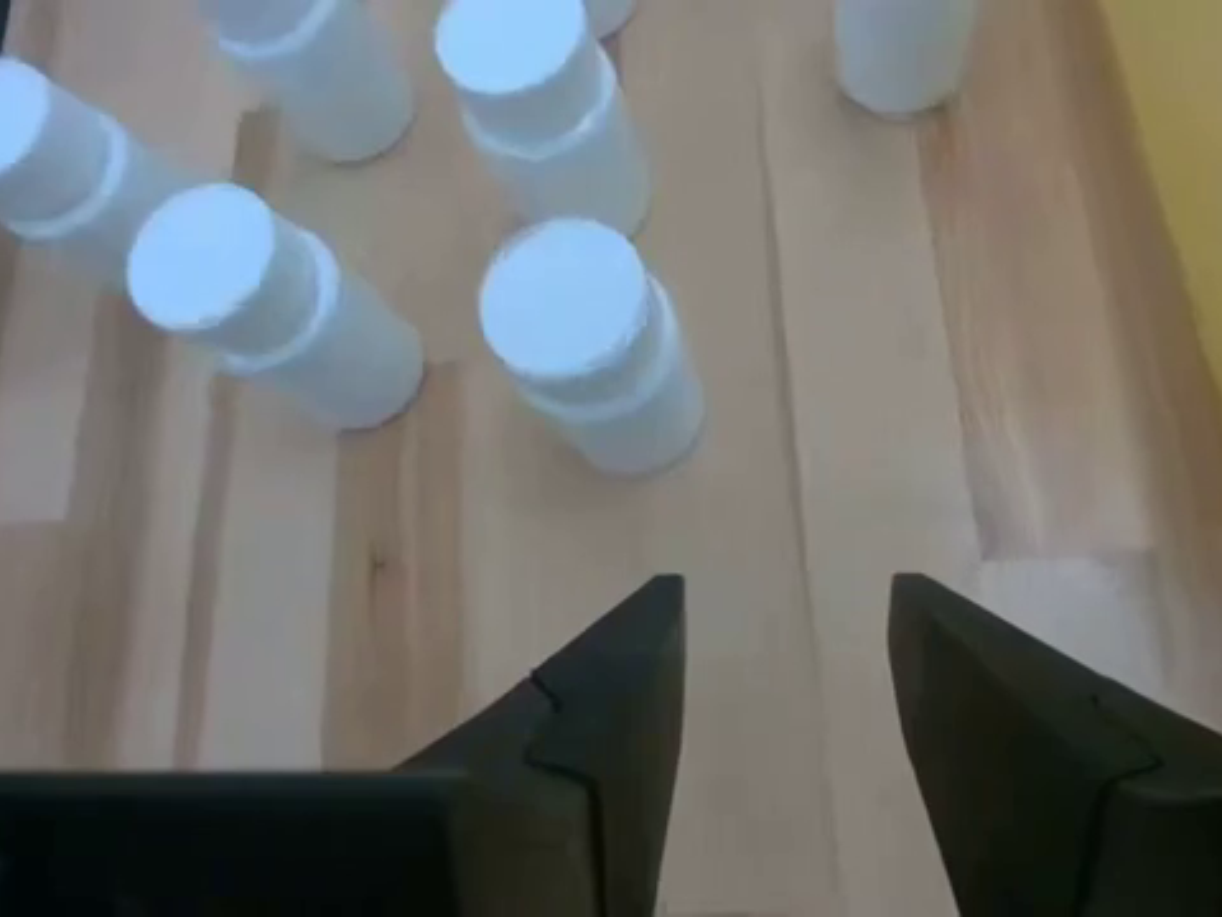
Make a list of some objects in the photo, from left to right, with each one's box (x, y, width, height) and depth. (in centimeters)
- white plastic bottle: [127, 183, 298, 247], 17.8 cm
- white plastic bottle: [199, 0, 216, 163], 23.6 cm
- white plastic bottle: [435, 0, 214, 234], 18.6 cm
- white plastic bottle: [479, 219, 226, 257], 16.5 cm

